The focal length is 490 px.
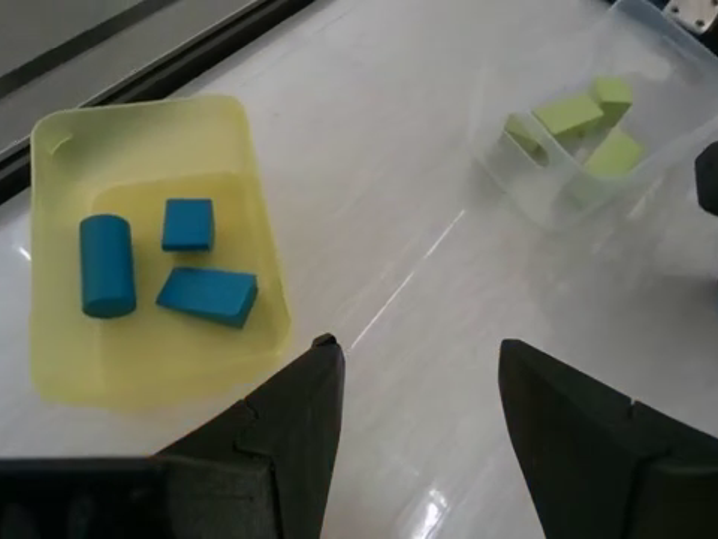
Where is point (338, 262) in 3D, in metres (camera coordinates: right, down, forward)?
(-0.014, -0.005, 0.354)

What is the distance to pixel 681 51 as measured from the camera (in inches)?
19.86

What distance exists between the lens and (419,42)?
0.471 m

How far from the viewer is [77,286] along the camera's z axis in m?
0.302

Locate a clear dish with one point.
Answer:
[600,126]

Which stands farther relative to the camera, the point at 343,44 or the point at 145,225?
the point at 343,44

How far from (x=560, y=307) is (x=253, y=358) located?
0.223m

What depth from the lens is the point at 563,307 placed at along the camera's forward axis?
1.161 ft

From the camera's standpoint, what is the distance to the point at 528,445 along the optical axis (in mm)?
87

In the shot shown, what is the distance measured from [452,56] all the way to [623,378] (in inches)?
12.94

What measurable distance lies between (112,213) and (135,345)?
0.340ft

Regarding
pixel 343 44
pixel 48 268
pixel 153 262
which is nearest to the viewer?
pixel 48 268

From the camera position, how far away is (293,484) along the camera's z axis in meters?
0.067

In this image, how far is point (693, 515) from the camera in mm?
48

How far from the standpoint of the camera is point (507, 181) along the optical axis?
1.318ft

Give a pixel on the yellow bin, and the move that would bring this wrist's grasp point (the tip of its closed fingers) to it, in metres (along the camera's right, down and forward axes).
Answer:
(144,270), offset (-0.161, -0.019, 0.227)

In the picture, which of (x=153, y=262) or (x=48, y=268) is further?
(x=153, y=262)

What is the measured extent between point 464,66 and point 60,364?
0.410m

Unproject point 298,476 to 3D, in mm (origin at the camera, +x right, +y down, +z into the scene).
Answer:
(-9, 30, 70)
